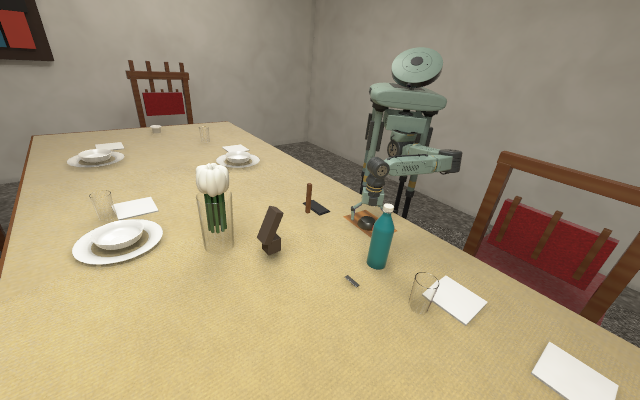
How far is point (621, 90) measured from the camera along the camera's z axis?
1928mm

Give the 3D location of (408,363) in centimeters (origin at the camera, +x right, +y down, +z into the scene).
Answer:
(21.1, 39.0, 66.8)

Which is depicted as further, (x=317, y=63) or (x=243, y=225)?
(x=317, y=63)

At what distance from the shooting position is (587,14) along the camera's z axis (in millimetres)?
1968

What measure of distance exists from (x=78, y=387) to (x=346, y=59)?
401.4cm

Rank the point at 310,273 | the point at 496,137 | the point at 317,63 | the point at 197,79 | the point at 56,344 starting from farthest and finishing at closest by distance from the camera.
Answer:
the point at 317,63 > the point at 197,79 > the point at 496,137 > the point at 310,273 > the point at 56,344

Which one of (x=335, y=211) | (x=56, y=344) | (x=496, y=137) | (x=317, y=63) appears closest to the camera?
(x=56, y=344)

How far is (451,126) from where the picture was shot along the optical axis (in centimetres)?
288.8

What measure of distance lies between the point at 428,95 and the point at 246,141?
1.31 meters

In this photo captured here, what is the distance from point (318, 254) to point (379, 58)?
3114 millimetres

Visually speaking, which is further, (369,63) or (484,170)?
(369,63)

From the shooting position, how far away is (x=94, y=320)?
70.1cm

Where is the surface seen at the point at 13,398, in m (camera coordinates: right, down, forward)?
(-0.592, 0.383, 0.541)

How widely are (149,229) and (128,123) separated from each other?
2.81m

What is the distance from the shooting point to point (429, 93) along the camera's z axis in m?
1.41

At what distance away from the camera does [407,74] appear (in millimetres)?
1377

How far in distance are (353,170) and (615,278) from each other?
9.840ft

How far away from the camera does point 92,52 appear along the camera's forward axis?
9.037ft

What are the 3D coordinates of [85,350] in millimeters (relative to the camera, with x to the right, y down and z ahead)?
(-530, 340, 633)

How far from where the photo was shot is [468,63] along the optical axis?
2628 mm

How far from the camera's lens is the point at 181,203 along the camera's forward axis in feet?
4.05

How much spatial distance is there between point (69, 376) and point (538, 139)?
3072 mm

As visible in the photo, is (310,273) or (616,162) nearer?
(310,273)
